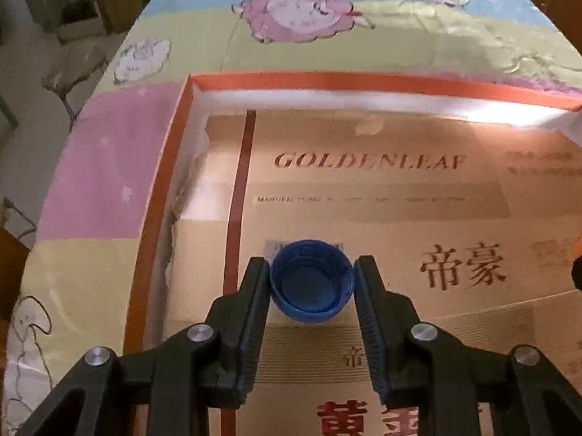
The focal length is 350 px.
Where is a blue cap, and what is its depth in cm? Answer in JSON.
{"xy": [312, 277], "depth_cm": 11.9}
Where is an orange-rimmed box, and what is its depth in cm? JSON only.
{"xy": [469, 186], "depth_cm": 18.7}
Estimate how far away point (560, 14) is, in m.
0.634
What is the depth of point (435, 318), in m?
0.142
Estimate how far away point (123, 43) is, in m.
0.281
